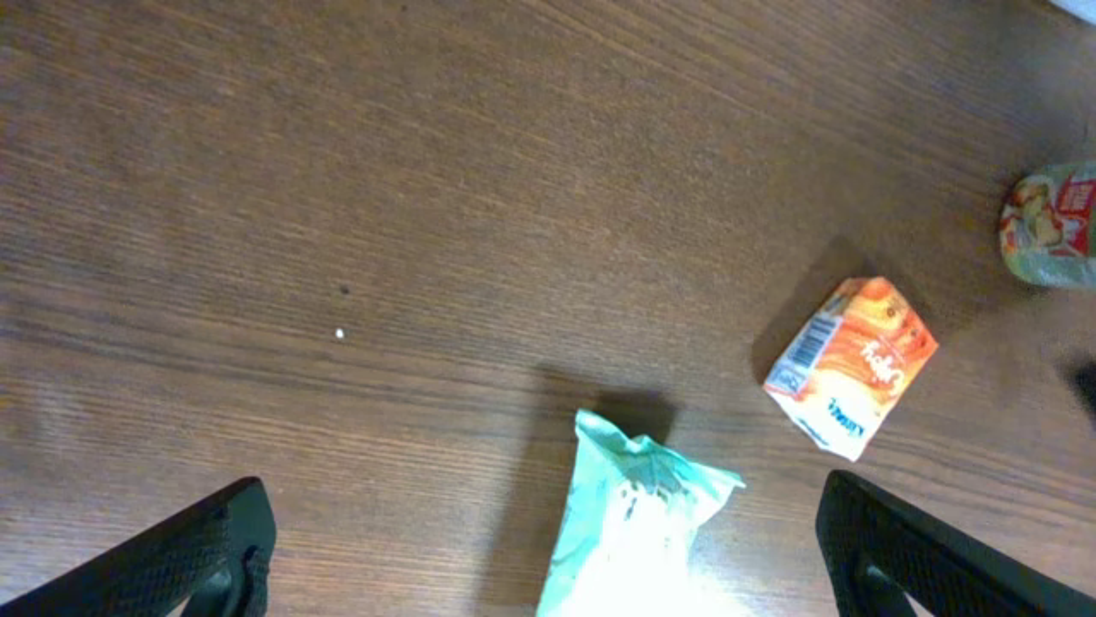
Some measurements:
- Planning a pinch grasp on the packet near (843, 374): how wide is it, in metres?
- 0.055 m
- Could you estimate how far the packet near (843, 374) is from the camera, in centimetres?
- Maybe 25.6 cm.
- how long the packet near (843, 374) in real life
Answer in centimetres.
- I'd put the packet near (843, 374) at 7.9 cm.
